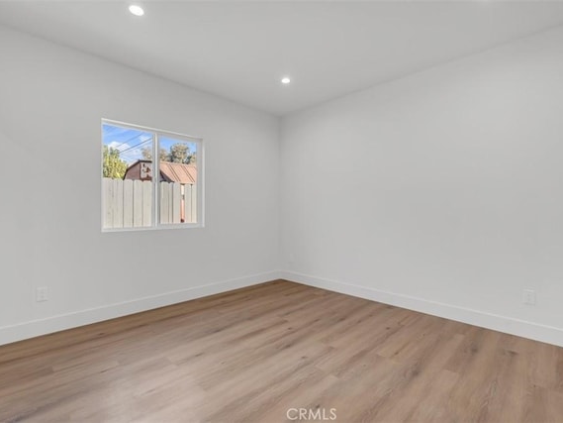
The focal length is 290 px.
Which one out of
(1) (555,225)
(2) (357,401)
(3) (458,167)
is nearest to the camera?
(2) (357,401)

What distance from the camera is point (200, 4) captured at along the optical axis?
2286 mm

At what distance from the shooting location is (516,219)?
2.76 metres

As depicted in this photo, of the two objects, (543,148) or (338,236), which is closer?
(543,148)

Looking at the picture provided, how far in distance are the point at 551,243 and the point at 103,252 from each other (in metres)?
4.30

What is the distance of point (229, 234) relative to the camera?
4251mm

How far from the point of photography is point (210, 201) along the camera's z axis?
4.03m

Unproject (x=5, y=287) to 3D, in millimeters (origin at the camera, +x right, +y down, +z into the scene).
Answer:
(-2391, 660, 2539)

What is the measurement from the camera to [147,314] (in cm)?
327

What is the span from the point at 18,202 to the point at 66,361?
145 centimetres

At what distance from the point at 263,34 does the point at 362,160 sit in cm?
201

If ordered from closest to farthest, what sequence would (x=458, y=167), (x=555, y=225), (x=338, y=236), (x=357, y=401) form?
1. (x=357, y=401)
2. (x=555, y=225)
3. (x=458, y=167)
4. (x=338, y=236)

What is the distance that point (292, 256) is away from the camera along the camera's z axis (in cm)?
481

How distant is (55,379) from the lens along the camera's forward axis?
201 cm

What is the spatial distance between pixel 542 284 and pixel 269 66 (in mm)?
3425

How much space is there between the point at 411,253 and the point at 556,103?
1.92 metres

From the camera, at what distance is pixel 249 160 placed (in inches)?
178

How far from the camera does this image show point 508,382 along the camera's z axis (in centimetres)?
199

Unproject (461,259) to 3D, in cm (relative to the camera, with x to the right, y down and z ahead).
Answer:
(190, 50, 309)

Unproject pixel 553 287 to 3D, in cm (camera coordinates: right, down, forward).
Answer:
(241, 67, 259)

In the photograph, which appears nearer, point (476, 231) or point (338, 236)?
point (476, 231)

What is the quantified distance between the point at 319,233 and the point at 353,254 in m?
0.64

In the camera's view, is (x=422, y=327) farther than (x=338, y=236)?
No
